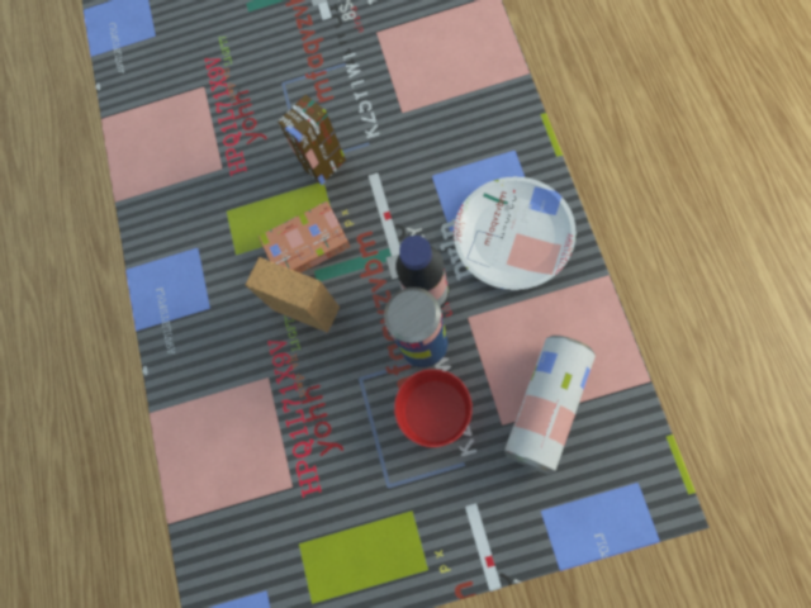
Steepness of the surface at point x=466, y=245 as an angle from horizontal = 27°
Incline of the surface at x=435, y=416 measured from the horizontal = 0°
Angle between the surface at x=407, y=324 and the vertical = 90°
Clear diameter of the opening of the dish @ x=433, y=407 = 3.0 inches
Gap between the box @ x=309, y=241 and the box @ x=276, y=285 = 0.2 inches
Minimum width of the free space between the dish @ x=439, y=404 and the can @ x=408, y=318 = 0.3 inches
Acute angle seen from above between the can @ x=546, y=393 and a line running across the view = 68°
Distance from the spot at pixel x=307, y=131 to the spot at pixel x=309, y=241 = 5.0 inches
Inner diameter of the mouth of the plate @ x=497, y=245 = 5.0 inches
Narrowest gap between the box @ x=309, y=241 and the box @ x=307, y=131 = 1.3 inches
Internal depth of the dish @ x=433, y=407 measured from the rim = 1.2 inches
